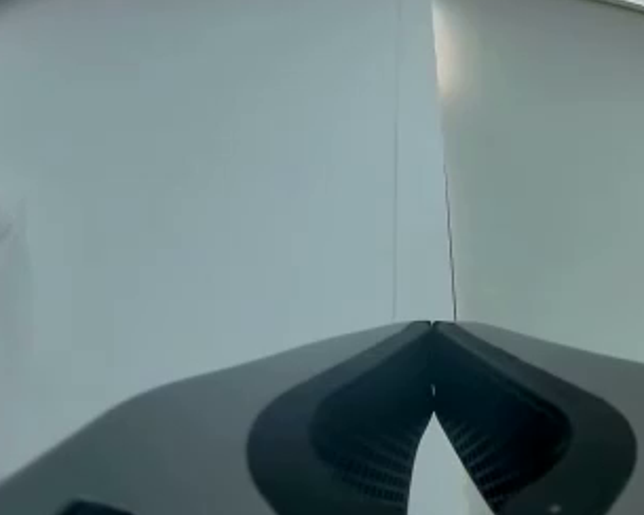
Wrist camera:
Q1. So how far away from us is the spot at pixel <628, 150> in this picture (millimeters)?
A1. 625 mm

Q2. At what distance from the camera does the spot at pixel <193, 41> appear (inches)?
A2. 31.5 in

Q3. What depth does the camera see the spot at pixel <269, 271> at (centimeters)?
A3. 57.6 cm

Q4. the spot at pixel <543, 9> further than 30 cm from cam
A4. yep

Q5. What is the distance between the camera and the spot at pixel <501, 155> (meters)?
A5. 0.719 m

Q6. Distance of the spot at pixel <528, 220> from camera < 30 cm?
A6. nope

